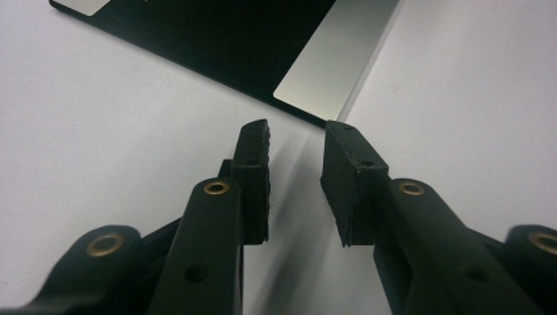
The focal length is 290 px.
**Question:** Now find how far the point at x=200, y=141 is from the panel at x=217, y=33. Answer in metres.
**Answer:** The distance is about 0.060 meters.

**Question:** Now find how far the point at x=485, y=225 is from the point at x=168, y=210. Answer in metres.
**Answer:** That's roughly 0.116 meters.

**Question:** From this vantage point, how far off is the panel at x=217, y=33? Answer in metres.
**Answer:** That's 0.140 meters.

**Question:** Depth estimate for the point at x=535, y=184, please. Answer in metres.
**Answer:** 0.111 meters from the camera.

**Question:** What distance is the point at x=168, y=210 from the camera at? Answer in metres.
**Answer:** I'd estimate 0.103 meters.

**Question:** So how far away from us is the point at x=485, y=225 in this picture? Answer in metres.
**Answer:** That's 0.103 meters.

